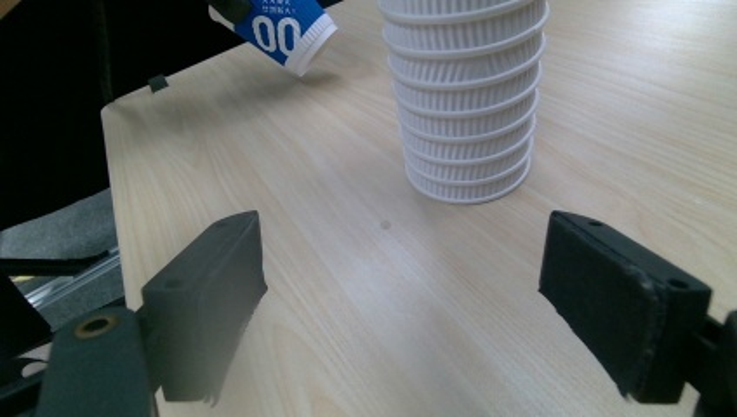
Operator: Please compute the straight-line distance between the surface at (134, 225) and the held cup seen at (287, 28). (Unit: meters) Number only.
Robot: 0.197
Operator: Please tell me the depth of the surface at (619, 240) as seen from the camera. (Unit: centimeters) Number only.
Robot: 8.0
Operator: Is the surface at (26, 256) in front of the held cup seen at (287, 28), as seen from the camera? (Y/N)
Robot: N
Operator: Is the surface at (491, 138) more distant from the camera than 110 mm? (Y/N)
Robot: Y
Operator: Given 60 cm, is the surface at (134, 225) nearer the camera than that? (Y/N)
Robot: Y
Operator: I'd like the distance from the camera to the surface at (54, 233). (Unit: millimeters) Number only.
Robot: 1298
